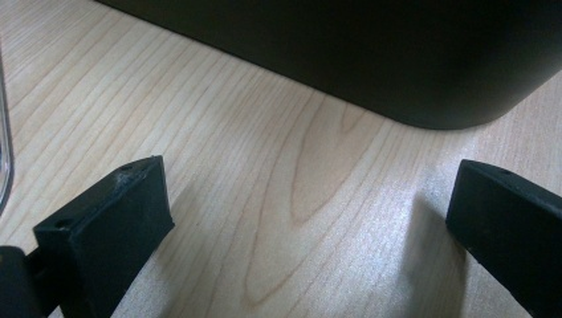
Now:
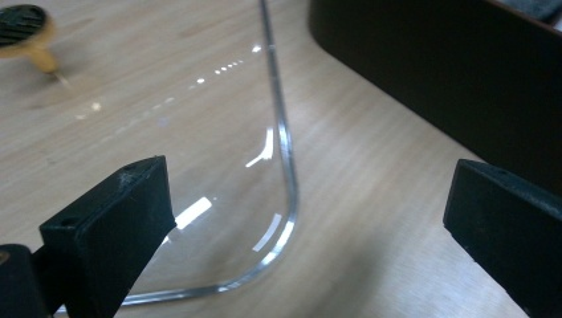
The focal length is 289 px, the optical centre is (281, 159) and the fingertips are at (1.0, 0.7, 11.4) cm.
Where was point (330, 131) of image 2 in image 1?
[65, 79]
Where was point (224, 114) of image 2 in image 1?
out of view
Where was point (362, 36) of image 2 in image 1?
out of view
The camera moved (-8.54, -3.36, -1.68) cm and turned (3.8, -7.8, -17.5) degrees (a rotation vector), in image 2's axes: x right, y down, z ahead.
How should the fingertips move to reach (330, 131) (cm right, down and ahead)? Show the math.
Same point in image 1: (65, 79)
Lens distortion: small
With the camera's turn undone = (65, 79) rotated by (-3.8, 7.8, 17.5) degrees = (151, 55)
Parallax in x = 151 - 330 = -179 px
Pixels from centre = 151 - 281 = -130 px
Depth = (focal length · move right - pixels from centre · move ahead) / parallax = (289 · (-8.54) - (-130) · (-1.68)) / (-179) = (-2468.06 - 218.4) / (-179) = -2686.46 / (-179) = 15.0 cm
Right of the camera = (x - centre x) · depth / focal length = (330 - 281) · 15.0 / 289 = 2.5 cm
Down from the camera = (y - centre y) · depth / focal length = (131 - 159) · 15.0 / 289 = -1.5 cm
Offset = (right, down, depth) - fingertips = (2.5, -1.5, 15.0) - (1.0, 0.7, 11.4) = (1.5, -2.2, 3.6) cm
Would the fingertips close on that exact spot? no
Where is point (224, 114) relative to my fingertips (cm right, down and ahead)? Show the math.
Same point in image 1: out of view, so can't triangulate
Estimated depth ≈ 15.3 cm
Right of the camera = (x - centre x) · depth / focal length = (224 - 281) · 15.3 / 289 = -3.0 cm
Down from the camera = (y - centre y) · depth / focal length = (114 - 159) · 15.3 / 289 = -2.4 cm
Offset = (right, down, depth) - fingertips = (-3.0, -2.4, 15.3) - (1.0, 0.7, 11.4) = (-4.0, -3.1, 3.9) cm
Would the fingertips close on that exact spot? no
